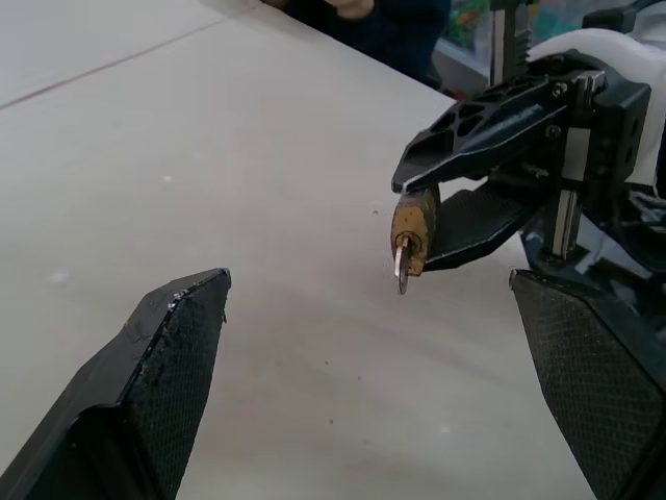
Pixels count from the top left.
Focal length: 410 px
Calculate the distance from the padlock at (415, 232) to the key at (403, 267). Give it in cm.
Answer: 1.0 cm.
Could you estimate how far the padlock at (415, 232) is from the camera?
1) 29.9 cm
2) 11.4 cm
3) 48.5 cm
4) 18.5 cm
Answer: 2) 11.4 cm
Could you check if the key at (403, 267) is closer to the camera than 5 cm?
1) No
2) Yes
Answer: 1) No
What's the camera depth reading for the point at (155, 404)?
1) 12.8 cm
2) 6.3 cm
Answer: 2) 6.3 cm
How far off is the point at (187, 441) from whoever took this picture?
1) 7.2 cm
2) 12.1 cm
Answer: 1) 7.2 cm
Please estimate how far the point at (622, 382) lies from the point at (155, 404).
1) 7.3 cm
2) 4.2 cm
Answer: 1) 7.3 cm
